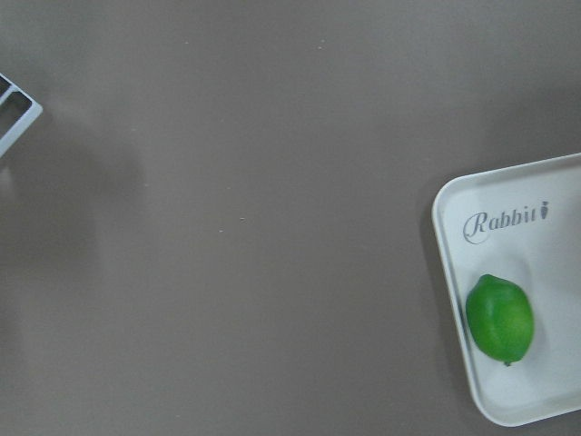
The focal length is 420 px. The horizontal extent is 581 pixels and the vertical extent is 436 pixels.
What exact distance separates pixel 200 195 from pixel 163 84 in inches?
4.26

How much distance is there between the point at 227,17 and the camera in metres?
0.398

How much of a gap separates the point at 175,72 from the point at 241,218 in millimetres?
149

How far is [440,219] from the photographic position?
0.386 metres

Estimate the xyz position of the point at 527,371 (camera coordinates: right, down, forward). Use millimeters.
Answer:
(212, 135, 377)

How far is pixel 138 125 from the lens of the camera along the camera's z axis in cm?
38.0

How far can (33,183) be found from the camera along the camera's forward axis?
1.207 ft

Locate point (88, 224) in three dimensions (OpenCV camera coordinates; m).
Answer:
(-0.176, 0.004, 0.367)

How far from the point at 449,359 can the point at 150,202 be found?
299mm

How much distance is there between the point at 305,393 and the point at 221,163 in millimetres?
214

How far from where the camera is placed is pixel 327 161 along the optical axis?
388 mm

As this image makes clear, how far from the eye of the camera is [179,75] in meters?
0.388

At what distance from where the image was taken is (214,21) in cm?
39.7

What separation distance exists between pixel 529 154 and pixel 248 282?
0.960 feet

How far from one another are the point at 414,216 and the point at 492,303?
0.323ft

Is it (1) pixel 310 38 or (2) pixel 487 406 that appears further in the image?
(1) pixel 310 38

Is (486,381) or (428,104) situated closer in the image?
(486,381)

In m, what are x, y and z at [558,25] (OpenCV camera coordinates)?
(0.270, -0.196, 0.423)

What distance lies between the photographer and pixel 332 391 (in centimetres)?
36.4

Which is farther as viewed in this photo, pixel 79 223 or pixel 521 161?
pixel 521 161

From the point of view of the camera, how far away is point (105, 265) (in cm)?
36.4
